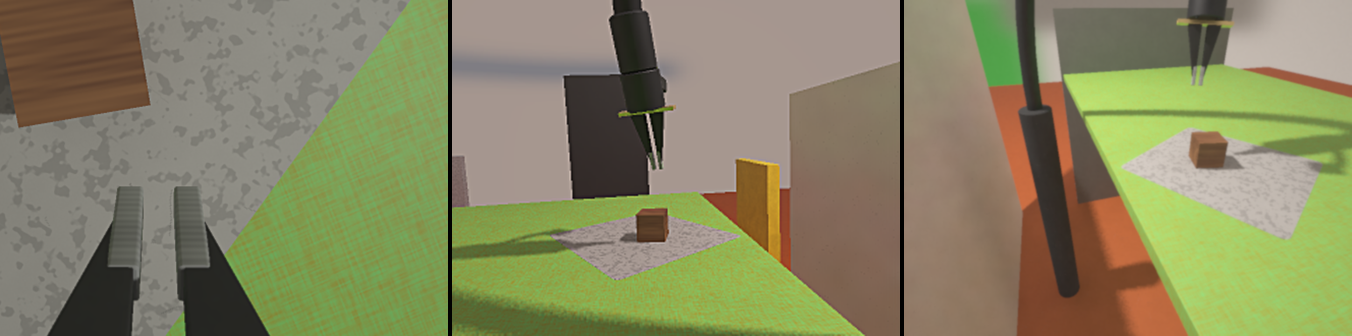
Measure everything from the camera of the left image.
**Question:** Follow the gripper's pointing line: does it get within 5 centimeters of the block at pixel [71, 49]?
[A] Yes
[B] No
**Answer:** A

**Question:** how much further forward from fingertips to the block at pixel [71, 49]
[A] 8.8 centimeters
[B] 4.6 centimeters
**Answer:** A

